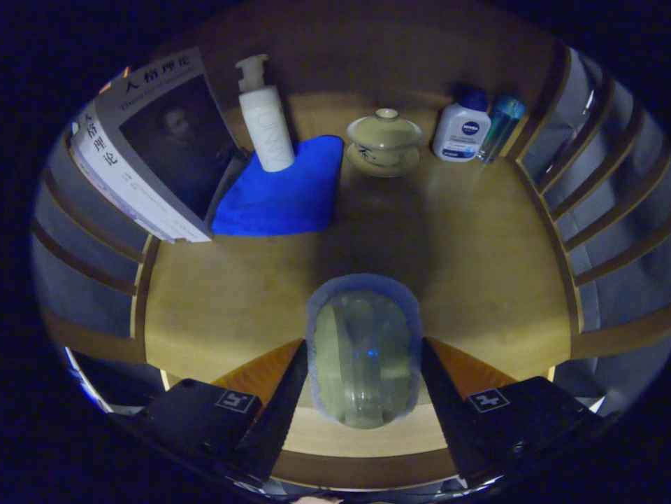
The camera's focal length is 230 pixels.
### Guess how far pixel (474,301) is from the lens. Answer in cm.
17.2 centimeters.

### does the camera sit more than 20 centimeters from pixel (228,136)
Yes.

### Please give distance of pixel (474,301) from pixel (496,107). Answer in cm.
26.4 centimeters.

